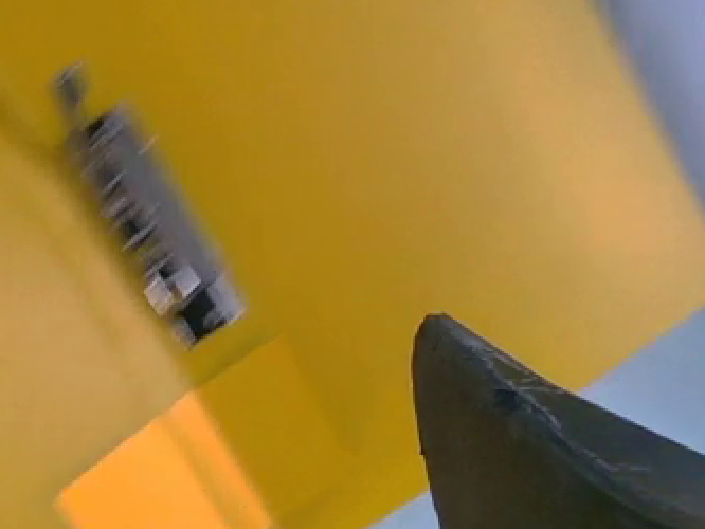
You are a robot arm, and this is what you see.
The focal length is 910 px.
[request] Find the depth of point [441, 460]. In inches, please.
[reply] 5.5 inches.
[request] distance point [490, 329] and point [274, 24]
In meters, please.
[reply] 0.175 meters.
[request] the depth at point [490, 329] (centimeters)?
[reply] 44.7 centimeters.
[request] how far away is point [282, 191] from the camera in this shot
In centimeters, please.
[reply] 39.5 centimeters.
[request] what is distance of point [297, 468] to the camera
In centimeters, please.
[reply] 40.0 centimeters.
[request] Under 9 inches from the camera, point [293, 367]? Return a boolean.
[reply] False
